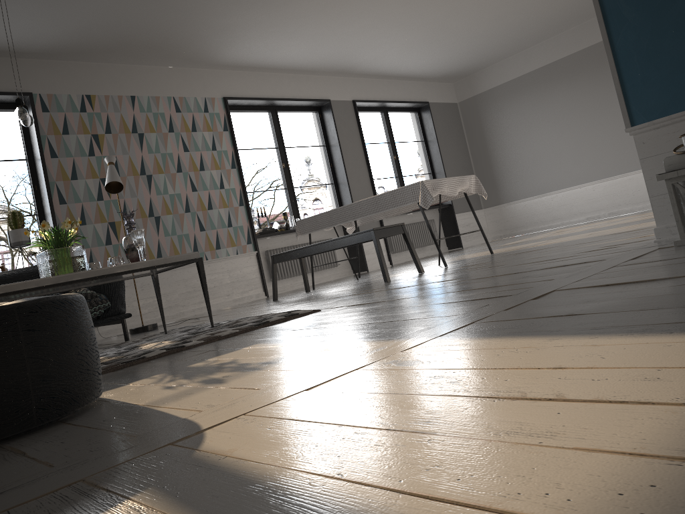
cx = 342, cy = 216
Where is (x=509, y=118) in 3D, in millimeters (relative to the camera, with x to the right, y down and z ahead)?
(2883, -1699, 10224)

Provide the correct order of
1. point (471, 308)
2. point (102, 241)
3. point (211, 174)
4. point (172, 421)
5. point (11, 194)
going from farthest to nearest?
1. point (11, 194)
2. point (211, 174)
3. point (102, 241)
4. point (471, 308)
5. point (172, 421)

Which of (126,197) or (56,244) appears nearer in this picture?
(56,244)

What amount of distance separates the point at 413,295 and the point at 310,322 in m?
0.57

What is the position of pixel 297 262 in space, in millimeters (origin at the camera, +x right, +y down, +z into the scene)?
(-619, 623, 8109)

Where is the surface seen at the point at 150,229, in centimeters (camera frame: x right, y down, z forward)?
(-216, 14, 665)

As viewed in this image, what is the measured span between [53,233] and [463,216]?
7899 mm

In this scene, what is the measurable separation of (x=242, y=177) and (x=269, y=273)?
133 centimetres

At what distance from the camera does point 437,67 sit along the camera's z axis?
9724 millimetres

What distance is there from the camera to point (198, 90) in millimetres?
7414

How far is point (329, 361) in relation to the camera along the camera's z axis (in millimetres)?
1599

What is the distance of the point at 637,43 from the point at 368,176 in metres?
6.23

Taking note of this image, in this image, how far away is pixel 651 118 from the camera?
2930mm

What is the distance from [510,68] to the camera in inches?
398

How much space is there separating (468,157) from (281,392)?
32.6ft

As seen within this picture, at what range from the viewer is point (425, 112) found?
10404 millimetres

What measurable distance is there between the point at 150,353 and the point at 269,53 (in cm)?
538

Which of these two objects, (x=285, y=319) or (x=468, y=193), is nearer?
(x=285, y=319)

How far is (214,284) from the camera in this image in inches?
276

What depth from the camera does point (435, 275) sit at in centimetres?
435

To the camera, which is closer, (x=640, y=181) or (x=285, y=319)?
(x=285, y=319)

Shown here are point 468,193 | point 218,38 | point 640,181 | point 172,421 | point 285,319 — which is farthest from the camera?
point 640,181

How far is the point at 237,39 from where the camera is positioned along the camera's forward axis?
22.5 ft
